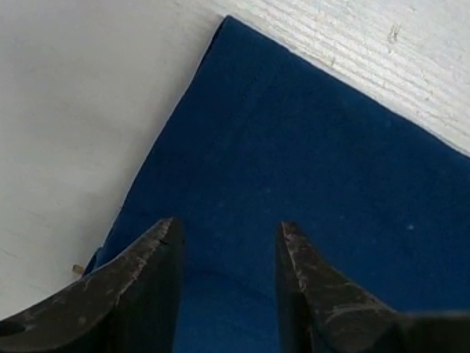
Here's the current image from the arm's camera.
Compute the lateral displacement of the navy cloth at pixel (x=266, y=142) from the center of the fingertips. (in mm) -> 13 right
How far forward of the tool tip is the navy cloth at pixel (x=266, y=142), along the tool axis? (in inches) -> 2.3
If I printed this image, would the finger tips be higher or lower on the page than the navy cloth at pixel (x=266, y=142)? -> lower
